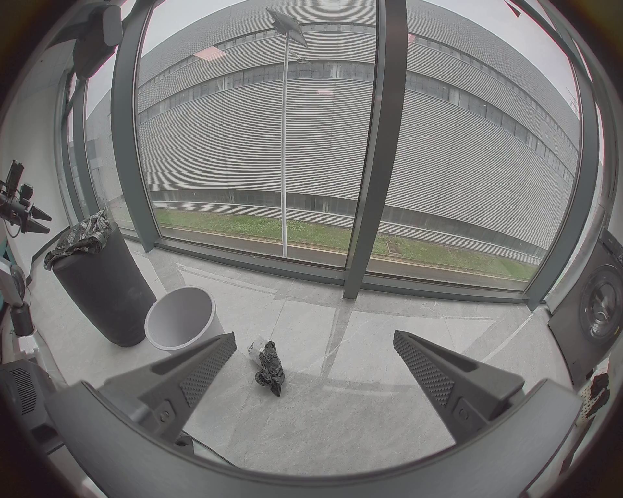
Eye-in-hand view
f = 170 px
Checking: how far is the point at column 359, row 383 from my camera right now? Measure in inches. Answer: 18.6
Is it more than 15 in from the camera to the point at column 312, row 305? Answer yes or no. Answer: yes
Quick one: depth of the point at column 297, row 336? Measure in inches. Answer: 24.4
